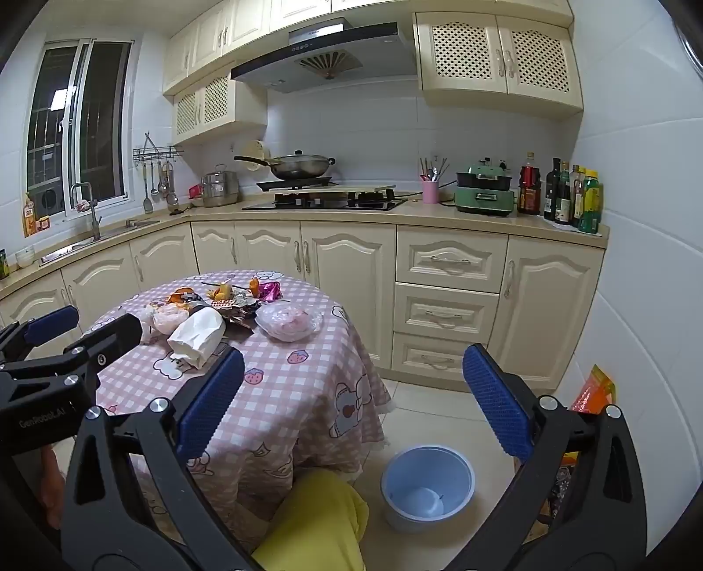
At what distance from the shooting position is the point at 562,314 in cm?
79.9

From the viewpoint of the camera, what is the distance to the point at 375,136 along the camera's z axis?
4.550 ft

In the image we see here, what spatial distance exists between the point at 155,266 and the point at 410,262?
4.246 feet

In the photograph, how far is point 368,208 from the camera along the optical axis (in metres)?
1.074

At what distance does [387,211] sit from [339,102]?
2.910ft

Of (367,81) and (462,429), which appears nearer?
(462,429)

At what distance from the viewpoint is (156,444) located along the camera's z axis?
49 millimetres

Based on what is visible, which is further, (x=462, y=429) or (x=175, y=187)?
(x=175, y=187)

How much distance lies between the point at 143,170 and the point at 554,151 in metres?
2.611

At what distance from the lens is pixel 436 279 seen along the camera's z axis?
962 millimetres

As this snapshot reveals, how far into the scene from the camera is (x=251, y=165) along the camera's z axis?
1725 mm

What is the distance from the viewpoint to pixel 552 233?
2.412 feet

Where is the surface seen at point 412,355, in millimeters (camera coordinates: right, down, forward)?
(257, 367, 1114)

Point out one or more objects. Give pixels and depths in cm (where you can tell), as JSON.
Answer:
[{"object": "orange packet", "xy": [592, 390]}, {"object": "crumpled white paper bag", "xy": [197, 336], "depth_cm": 32.4}, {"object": "pale blue bin", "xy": [428, 486], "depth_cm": 65.0}]

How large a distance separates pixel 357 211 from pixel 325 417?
80.5 centimetres

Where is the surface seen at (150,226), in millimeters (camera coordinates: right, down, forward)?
(-1071, -230, 1125)

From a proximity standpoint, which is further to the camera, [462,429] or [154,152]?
[154,152]

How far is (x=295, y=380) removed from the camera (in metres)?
0.303
